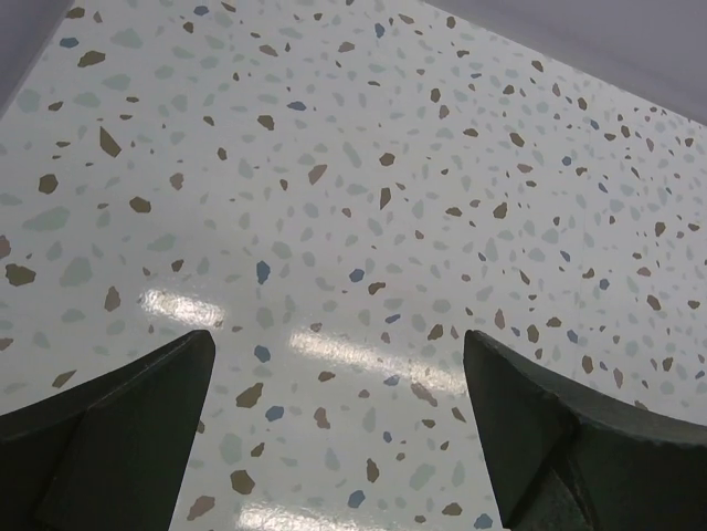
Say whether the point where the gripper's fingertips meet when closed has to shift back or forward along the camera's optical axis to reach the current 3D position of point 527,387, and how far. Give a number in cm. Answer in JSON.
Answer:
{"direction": "back", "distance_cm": 5.3}

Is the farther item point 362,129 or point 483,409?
point 362,129

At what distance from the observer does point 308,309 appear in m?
0.396

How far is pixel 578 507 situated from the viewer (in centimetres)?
7.4

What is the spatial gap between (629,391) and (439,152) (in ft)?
1.093

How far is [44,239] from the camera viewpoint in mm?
354

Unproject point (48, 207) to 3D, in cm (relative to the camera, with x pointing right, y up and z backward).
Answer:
(-26.6, 5.2, -36.2)

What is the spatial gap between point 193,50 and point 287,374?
0.340 meters

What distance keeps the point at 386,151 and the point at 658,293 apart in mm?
368

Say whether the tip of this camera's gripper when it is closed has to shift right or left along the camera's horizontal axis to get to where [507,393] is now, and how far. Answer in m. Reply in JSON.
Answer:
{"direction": "right", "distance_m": 0.045}

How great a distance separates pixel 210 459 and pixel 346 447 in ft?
0.367

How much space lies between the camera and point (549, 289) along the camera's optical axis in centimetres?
47.1

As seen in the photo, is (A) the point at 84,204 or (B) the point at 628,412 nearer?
(B) the point at 628,412

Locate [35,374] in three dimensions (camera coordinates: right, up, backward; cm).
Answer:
(-25.0, -8.1, -32.7)

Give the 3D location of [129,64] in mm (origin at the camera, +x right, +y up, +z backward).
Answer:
(-225, 199, -416)

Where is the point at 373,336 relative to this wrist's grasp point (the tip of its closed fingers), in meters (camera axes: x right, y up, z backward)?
(0.021, -0.039, -0.257)

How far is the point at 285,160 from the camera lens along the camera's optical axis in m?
0.431

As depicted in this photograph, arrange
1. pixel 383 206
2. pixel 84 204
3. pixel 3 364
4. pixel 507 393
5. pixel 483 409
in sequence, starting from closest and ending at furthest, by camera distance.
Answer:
pixel 507 393 → pixel 483 409 → pixel 3 364 → pixel 84 204 → pixel 383 206

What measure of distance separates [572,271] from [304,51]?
1.275ft

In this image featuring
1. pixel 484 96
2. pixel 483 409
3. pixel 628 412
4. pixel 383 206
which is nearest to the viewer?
pixel 628 412

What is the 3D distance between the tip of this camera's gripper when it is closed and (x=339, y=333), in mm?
252

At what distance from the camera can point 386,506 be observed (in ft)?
1.204

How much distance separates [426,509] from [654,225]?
1.454ft

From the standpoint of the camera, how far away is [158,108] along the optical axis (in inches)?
16.17

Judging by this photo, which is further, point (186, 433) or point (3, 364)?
point (3, 364)

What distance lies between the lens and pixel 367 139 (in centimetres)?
46.3

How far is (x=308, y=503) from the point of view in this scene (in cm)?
35.2
